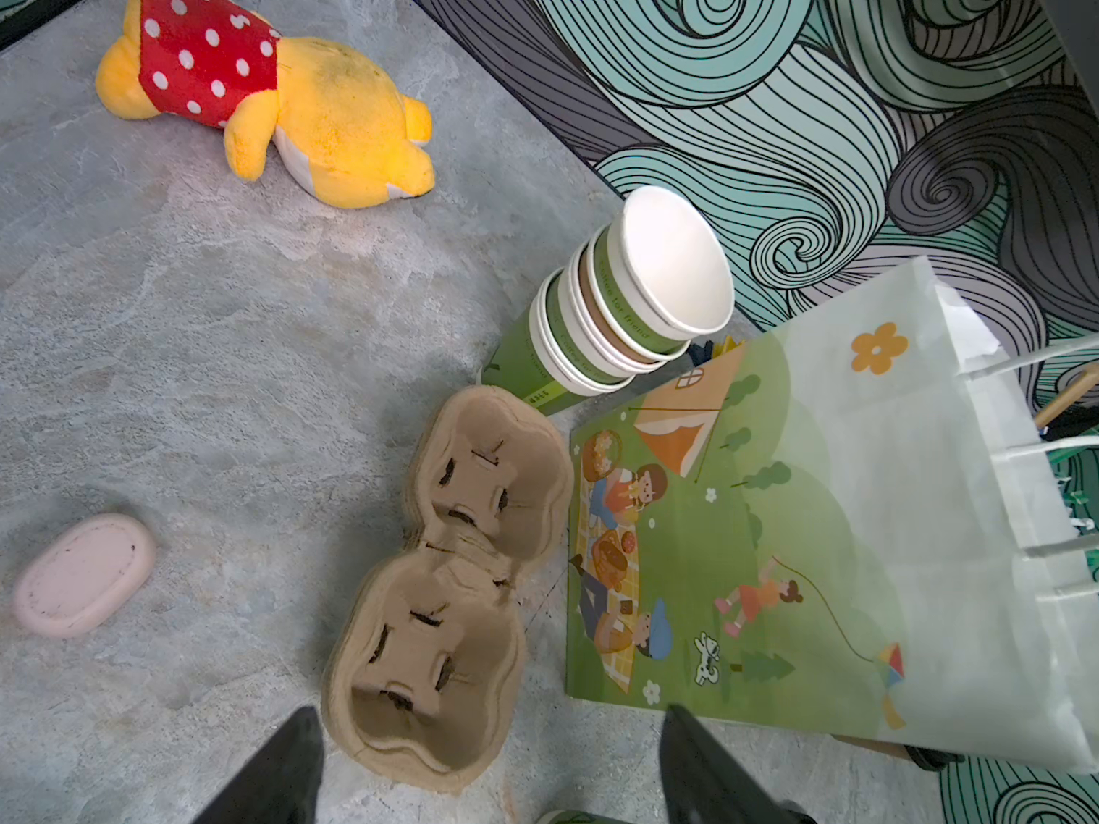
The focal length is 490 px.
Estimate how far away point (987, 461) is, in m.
0.201
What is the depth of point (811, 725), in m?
0.234
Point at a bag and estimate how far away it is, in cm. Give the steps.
Pixel: (837, 517)
Edges: (845, 735), (917, 260)
Span in the image = sqrt((917 - 845)^2 + (735 - 260)^2) = 480 px
True span ≈ 21.7 cm
Distance from the camera = focal length * true span / span in the image = 490 * 21.7 / 480 = 22.2 cm
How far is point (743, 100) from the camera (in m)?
0.539
